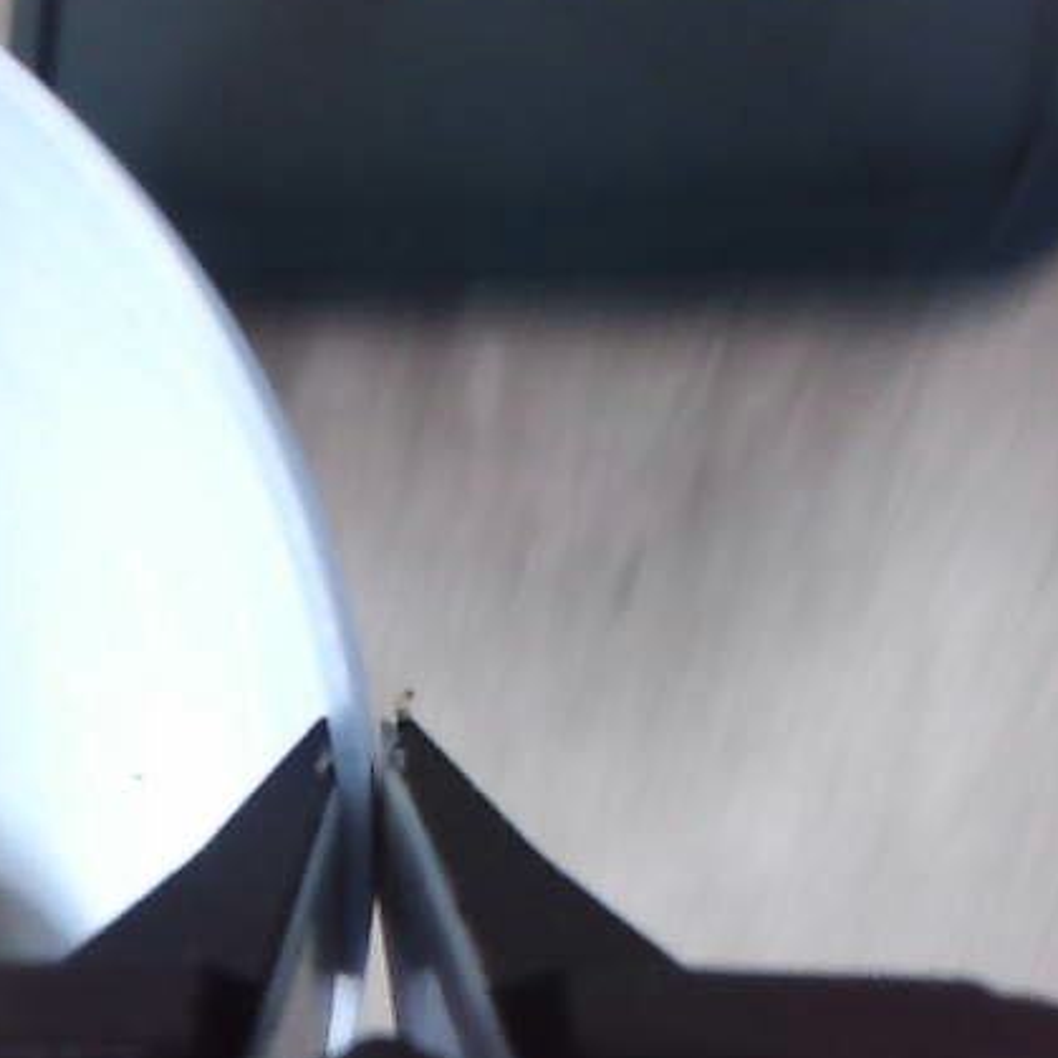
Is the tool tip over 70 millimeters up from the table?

Yes

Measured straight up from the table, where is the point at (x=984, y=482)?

Around 0 millimeters

